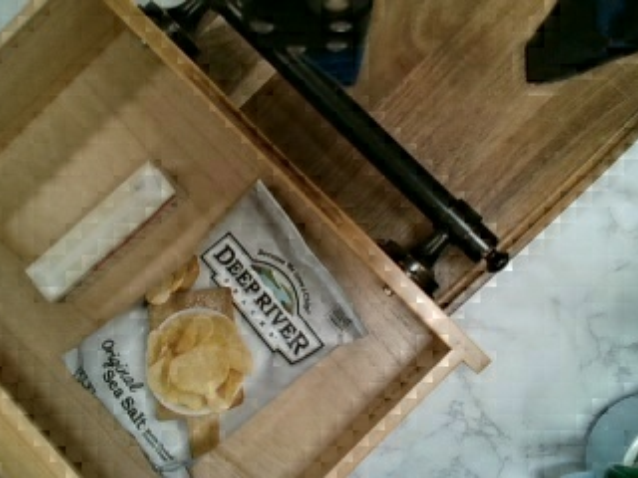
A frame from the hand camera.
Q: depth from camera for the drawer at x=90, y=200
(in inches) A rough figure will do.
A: About 18 inches.
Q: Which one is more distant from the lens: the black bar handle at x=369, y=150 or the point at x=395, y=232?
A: The point at x=395, y=232.
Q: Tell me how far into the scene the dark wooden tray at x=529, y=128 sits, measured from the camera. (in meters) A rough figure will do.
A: About 0.45 meters.
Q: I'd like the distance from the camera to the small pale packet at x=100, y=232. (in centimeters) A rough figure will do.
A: About 43 centimeters.
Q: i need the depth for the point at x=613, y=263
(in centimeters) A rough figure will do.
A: About 45 centimeters.
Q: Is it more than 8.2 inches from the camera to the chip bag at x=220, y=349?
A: Yes.
